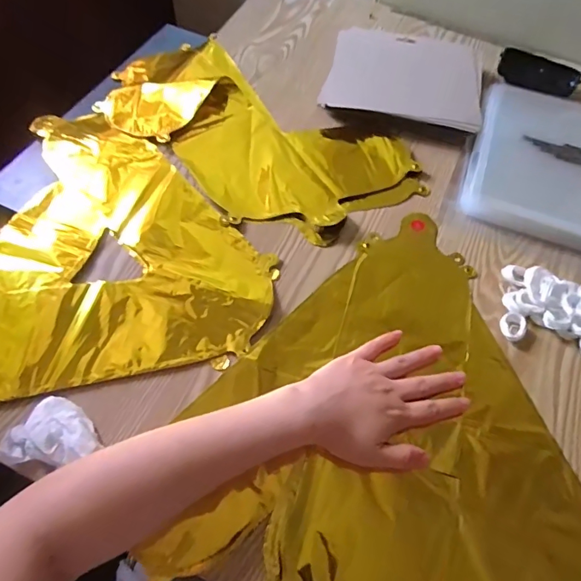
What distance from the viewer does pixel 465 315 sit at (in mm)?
439

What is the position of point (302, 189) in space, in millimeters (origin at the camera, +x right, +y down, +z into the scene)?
(14, -118, 509)

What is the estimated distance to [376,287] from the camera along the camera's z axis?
0.454 m

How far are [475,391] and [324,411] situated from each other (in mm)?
157

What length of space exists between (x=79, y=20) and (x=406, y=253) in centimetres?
104.5

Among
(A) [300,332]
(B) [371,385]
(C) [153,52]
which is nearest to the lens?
(B) [371,385]

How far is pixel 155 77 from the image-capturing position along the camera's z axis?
2.033ft

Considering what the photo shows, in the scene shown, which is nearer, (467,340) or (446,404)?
(446,404)

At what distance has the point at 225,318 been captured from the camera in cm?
42.4

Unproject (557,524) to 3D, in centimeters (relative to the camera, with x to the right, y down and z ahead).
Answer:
(21.5, 18.9, 35.3)

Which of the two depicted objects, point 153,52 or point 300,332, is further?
point 153,52

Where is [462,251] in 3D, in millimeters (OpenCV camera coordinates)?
(191, -43, 485)

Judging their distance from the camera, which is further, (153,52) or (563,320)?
(153,52)

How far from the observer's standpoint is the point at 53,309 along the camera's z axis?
0.429 metres

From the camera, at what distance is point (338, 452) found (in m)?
0.338

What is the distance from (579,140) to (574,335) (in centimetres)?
27.2

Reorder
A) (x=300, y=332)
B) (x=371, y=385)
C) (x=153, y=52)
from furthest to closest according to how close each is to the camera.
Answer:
(x=153, y=52) → (x=300, y=332) → (x=371, y=385)

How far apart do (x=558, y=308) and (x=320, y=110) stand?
1.232ft

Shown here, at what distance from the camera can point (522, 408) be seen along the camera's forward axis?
0.396 metres

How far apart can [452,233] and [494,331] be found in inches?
4.86

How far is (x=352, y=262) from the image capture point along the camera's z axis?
18.51 inches

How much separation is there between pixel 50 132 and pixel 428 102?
1.639 ft

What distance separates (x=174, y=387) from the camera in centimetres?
39.3
